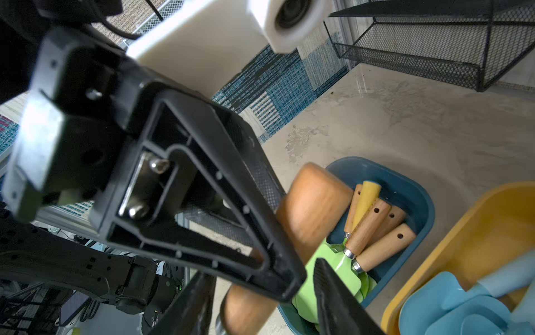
[INFO] sideways move to the blue bin at pixel (404, 193): Right: 20.4 cm
[INFO] sideways move to the yellow bin at pixel (480, 253): Right: 26.3 cm
[INFO] gripper advance to level with the yellow bin at pixel (480, 253): 10.0 cm
[INFO] forward reach from the jaw tips to the blue bin at pixel (404, 193): 17.0 cm
